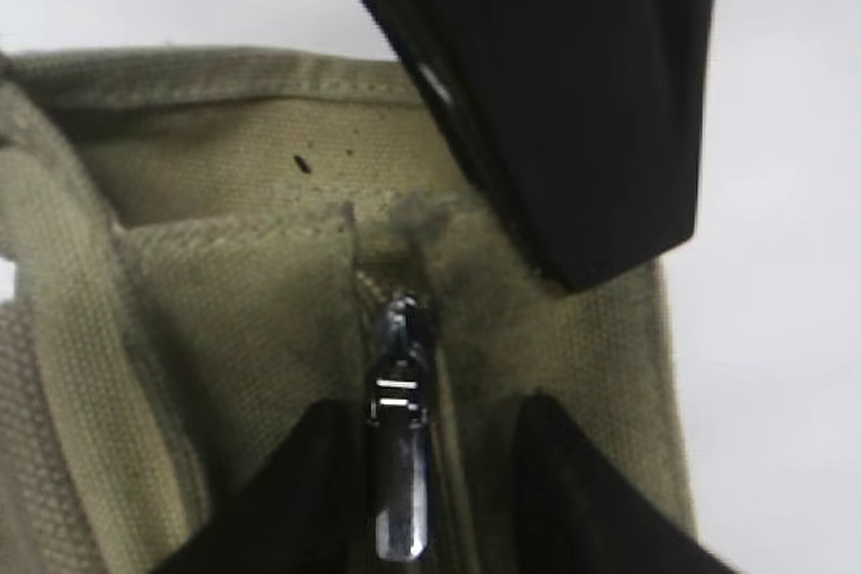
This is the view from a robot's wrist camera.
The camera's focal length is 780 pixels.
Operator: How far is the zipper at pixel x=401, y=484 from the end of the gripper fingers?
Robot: Approximately 10 mm.
